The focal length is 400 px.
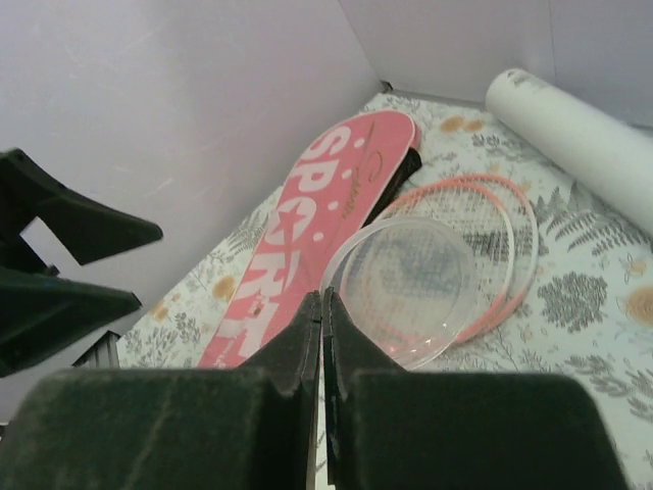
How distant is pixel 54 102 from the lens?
1.908ft

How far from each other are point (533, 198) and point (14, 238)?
49.5 cm

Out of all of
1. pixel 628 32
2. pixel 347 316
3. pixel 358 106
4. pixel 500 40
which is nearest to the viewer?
pixel 347 316

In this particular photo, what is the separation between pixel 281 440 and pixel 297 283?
50.3 cm

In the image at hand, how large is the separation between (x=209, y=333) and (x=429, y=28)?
580 mm

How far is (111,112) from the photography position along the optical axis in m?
0.62

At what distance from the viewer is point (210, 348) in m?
0.56

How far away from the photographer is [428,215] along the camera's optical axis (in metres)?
0.53

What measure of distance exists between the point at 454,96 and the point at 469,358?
0.48 meters

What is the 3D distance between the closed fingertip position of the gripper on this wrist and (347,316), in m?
0.04

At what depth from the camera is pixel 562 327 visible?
0.36 m

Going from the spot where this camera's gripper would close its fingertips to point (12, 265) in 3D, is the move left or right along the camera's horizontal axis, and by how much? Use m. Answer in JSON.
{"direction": "left", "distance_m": 0.222}

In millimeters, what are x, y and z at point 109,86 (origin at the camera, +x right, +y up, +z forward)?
(-333, 250, 608)

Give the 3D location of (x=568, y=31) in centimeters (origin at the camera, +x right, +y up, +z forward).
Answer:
(27.7, 25.0, 45.3)

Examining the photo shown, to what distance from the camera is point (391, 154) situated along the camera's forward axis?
0.60m

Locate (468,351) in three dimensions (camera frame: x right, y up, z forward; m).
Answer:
(0.138, -0.100, 0.389)

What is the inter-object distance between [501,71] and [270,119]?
0.40 m

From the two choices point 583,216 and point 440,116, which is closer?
point 583,216

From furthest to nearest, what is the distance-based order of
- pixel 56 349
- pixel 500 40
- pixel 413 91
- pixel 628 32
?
pixel 413 91
pixel 500 40
pixel 628 32
pixel 56 349

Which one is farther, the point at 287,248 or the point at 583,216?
the point at 287,248

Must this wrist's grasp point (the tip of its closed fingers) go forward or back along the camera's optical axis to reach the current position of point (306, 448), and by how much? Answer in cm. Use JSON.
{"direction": "back", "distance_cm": 9.1}

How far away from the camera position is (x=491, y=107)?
52.6cm

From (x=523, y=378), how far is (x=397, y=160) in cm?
57.6

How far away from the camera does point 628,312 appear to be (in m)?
0.34

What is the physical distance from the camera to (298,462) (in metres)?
0.06

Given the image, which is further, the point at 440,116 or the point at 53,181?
the point at 440,116

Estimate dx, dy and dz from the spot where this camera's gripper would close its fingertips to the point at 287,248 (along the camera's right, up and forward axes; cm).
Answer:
(-5.8, 2.1, 45.7)
